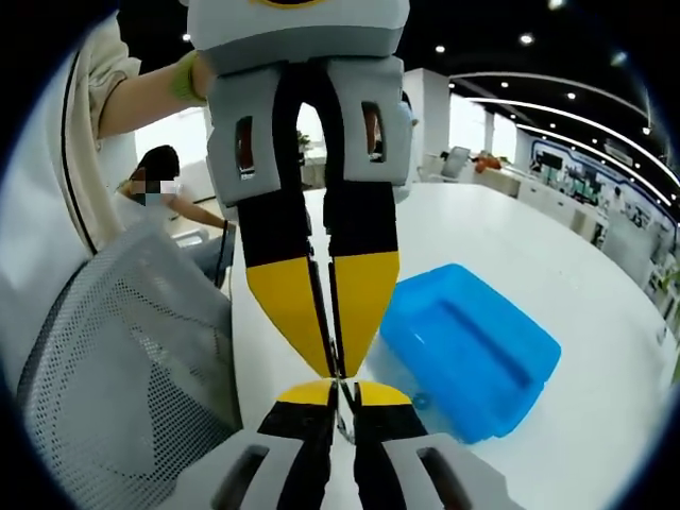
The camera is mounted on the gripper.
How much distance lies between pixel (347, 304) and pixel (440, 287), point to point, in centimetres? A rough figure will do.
Roughly 21 centimetres.
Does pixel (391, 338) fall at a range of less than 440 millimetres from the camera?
Yes
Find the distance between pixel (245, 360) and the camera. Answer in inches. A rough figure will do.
Roughly 8 inches from the viewpoint.
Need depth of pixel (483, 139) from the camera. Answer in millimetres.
3895 millimetres or so.
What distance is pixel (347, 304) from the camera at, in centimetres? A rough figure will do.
About 7 centimetres from the camera.
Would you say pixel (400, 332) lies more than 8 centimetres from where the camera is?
Yes
